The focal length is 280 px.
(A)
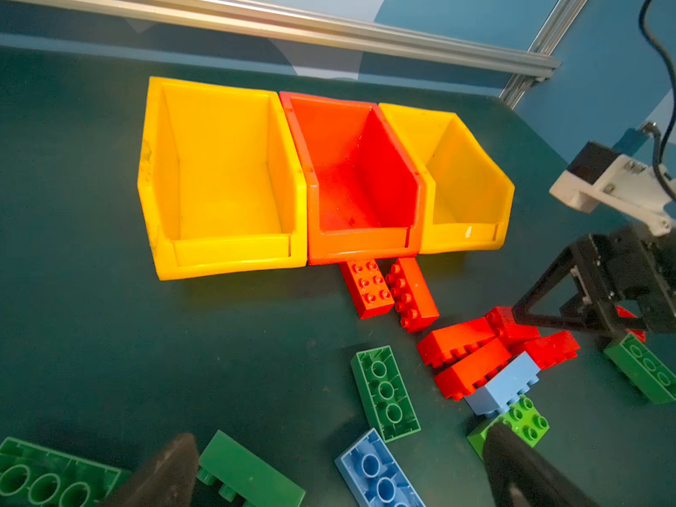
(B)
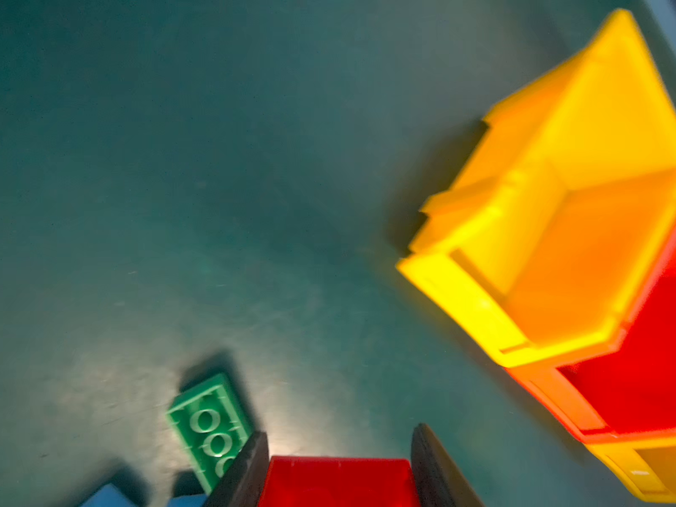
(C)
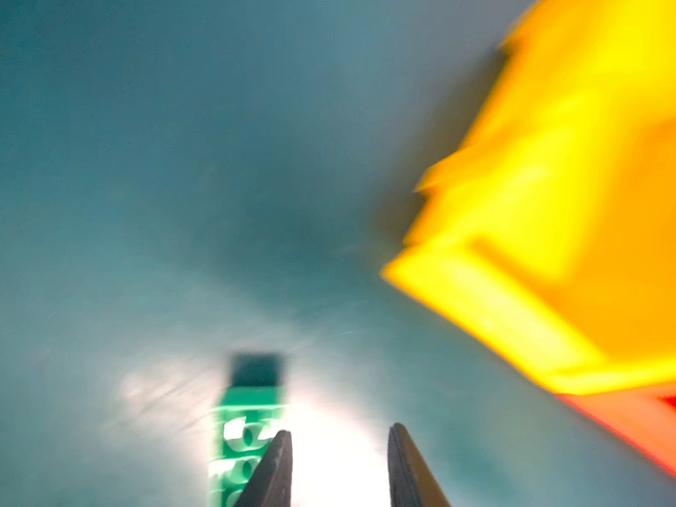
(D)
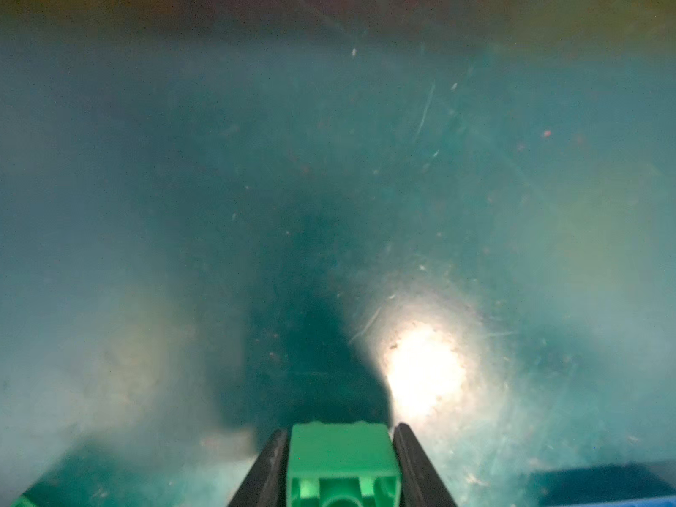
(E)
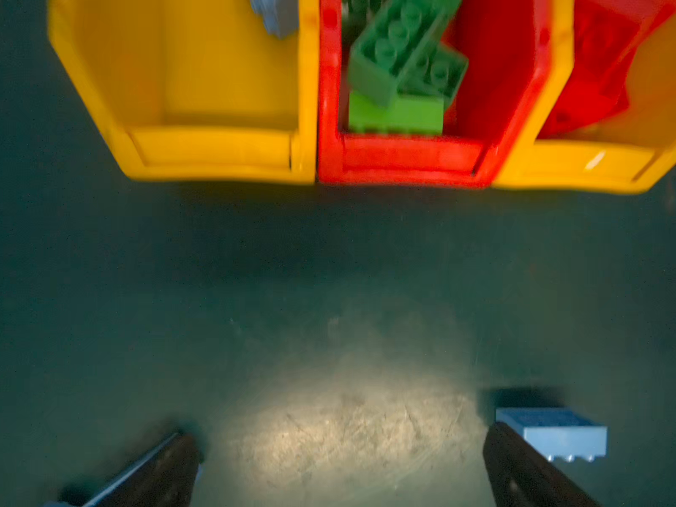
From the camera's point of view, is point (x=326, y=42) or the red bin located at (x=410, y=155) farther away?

The red bin located at (x=410, y=155).

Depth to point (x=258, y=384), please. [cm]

21.1 cm.

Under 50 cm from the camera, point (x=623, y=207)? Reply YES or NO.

YES.

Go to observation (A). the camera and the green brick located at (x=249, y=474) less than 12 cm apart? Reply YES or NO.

NO.

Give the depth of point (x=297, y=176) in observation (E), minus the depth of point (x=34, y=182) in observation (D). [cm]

10.1 cm.

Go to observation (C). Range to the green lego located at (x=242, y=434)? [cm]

13.0 cm.

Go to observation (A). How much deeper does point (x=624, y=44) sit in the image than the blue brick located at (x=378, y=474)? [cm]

38.2 cm.

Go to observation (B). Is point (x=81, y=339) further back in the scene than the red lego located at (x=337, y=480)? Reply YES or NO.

YES.

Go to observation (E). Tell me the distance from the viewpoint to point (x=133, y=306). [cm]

20.7 cm.

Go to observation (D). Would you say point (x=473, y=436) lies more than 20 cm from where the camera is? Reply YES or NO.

NO.

